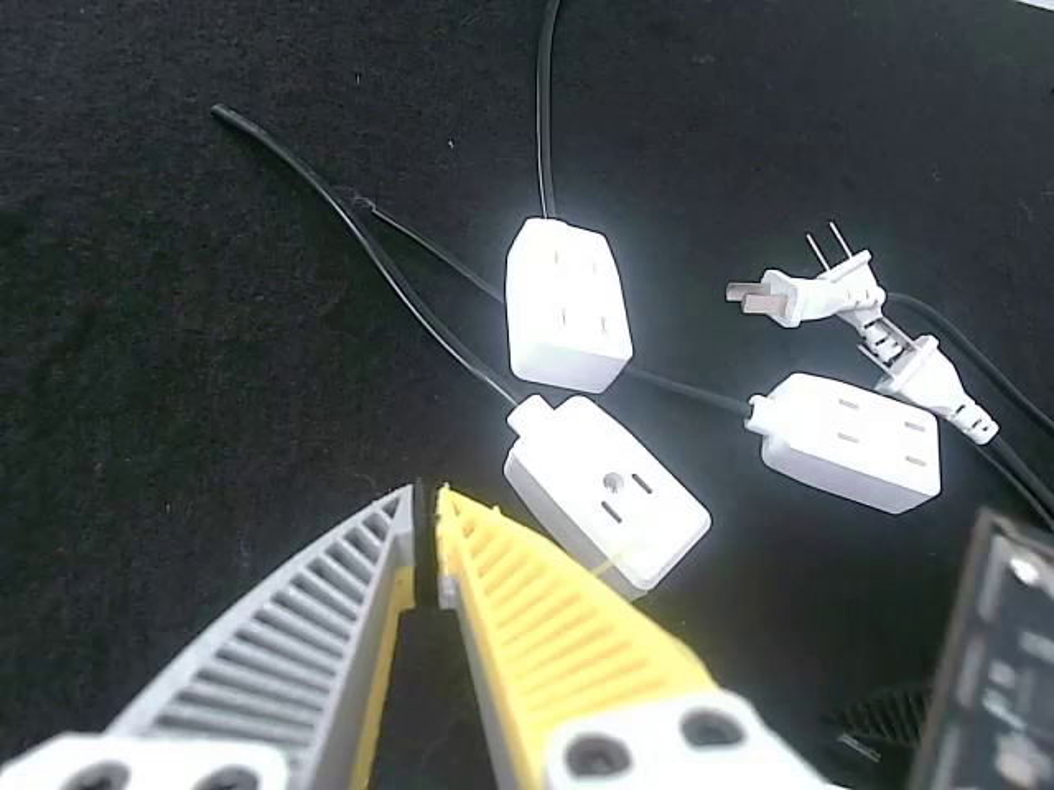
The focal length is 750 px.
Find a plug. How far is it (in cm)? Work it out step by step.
Position in the image: (620, 514)
Edges: (515, 409), (673, 566)
Apparent size = √((673 − 515)² + (566 − 409)²) = 223 px
True size ≈ 5.4 cm
Depth = focal length × true size / apparent size = 750 × 5.4 / 223 = 18.2 cm
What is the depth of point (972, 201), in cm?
31.5
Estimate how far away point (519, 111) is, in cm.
25.8
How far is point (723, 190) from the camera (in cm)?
27.2
